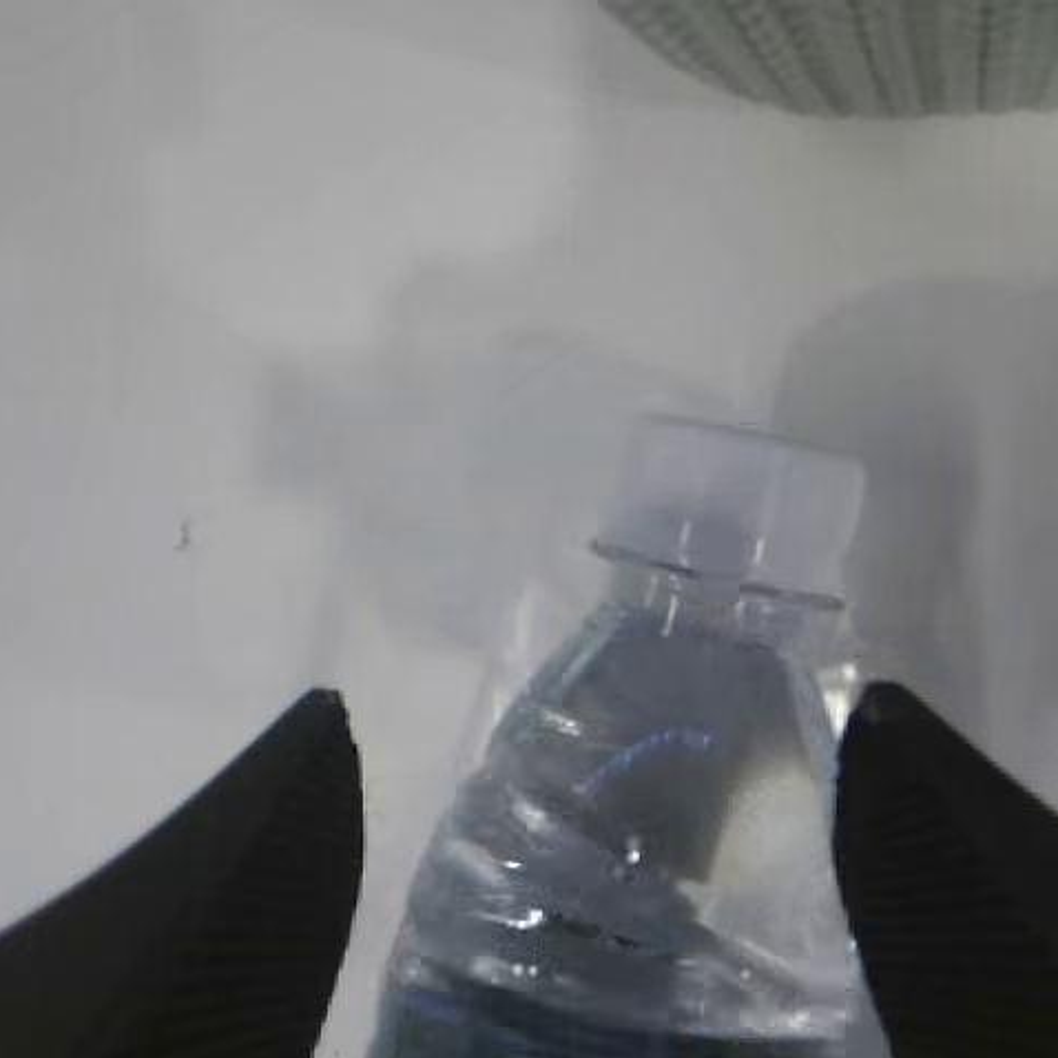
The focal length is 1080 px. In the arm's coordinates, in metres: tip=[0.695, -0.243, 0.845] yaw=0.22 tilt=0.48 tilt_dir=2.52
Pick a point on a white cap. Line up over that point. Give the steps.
White cap: pixel (742, 507)
Where the gripper would land: (683, 637)
Gap right in the image ≈ 0.008 m
Gap up in the image ≈ 0.019 m
Image right, in the arm's axes = (cos(yaw), sin(yaw)) = (cos(0.22), sin(0.22)) = (0.976, 0.218)
Image up, in the arm's axes = (-sin(yaw), cos(yaw)) = (-0.218, 0.976)
Move = gap right × image right + gap up × image up = 0.008 × (0.976, 0.218) + 0.019 × (-0.218, 0.976) = (0.004, 0.020) m
New position = tip + move = (0.695, -0.243) + (0.004, 0.020) = (0.699, -0.223) m
Length of the move = √(0.004² + 0.020²) = 0.02040 m
Lined up already (within 0.02 m)? 0.02040 ≥ 0.02, so no
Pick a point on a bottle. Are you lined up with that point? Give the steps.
Bottle: pixel (689, 828)
Where the gripper would land: (683, 637)
Gap right in the image ≈ 0.004 m
Gap up in the image ≈ -0.024 m
Image right, in the arm's axes = (cos(yaw), sin(yaw)) = (cos(0.22), sin(0.22)) = (0.976, 0.218)
Image up, in the arm's axes = (-sin(yaw), cos(yaw)) = (-0.218, 0.976)
Move = gap right × image right + gap up × image up = 0.004 × (0.976, 0.218) + (-0.024) × (-0.218, 0.976) = (0.009, -0.023) m
New position = tip + move = (0.695, -0.243) + (0.009, -0.023) = (0.704, -0.266) m
Length of the move = √(0.009² + (-0.023)²) = 0.025 m
Lined up (within 0.02 m)? 0.025 ≥ 0.02, so no
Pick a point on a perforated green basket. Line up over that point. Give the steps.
Perforated green basket: pixel (855, 76)
Where the gripper would land: (683, 637)
Gap right in the image ≈ 0.025 m
Gap up in the image ≈ 0.076 m
Image right, in the arm's axes = (cos(yaw), sin(yaw)) = (cos(0.22), sin(0.22)) = (0.976, 0.218)
Image up, in the arm's axes = (-sin(yaw), cos(yaw)) = (-0.218, 0.976)
Move = gap right × image right + gap up × image up = 0.025 × (0.976, 0.218) + 0.076 × (-0.218, 0.976) = (0.008, 0.080) m
New position = tip + move = (0.695, -0.243) + (0.008, 0.080) = (0.703, -0.163) m
Length of the move = √(0.008² + 0.080²) = 0.080 m
Lined up already (within 0.02 m)? 0.080 ≥ 0.02, so no
